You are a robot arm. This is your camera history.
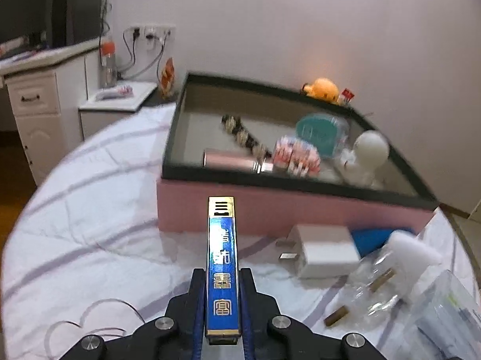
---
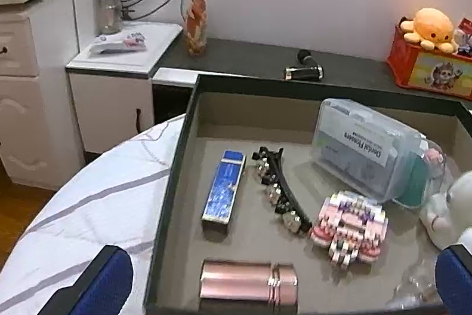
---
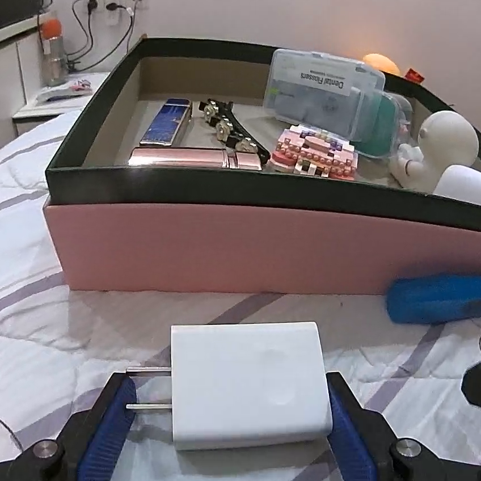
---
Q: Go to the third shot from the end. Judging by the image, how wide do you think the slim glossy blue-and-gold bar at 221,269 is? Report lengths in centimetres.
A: 1.5 centimetres
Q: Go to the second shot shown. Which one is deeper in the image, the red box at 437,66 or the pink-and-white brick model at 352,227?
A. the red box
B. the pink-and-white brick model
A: A
